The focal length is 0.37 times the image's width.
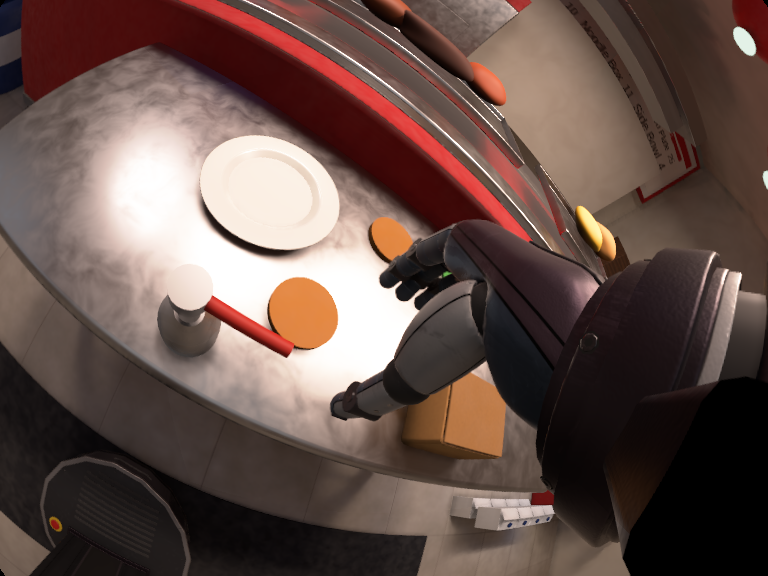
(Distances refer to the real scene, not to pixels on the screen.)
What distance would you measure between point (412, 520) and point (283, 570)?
2.406 ft

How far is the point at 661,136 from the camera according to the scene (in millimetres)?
1942

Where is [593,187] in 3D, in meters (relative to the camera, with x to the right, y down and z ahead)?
(2.593, -1.244, 2.736)

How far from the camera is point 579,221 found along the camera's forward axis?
971 mm

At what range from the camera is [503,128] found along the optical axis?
1083 mm

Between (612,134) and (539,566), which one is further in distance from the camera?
(612,134)

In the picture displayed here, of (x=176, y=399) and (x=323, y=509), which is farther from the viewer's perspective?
(x=323, y=509)

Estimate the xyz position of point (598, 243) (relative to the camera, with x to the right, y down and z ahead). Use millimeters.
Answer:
(891, -185, 950)

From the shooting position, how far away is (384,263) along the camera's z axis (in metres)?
0.554

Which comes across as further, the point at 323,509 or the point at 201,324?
the point at 323,509

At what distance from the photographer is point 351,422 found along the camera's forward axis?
15.00 inches

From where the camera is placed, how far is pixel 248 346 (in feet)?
1.108

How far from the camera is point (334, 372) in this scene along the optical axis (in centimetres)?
39.9

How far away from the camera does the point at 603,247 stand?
3.668 feet

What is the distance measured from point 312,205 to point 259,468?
1037mm

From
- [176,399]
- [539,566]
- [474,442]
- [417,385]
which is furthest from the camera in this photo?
[539,566]

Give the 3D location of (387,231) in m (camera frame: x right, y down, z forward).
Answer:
(0.007, -0.115, 0.576)

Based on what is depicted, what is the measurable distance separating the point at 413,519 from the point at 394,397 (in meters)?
1.631

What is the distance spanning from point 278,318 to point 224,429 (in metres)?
0.884

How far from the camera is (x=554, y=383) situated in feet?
0.144

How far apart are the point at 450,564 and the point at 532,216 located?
6.381 feet

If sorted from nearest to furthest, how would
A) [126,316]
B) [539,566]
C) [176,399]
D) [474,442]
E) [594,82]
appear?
[126,316] < [474,442] < [176,399] < [539,566] < [594,82]

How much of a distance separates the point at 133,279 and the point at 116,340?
81mm
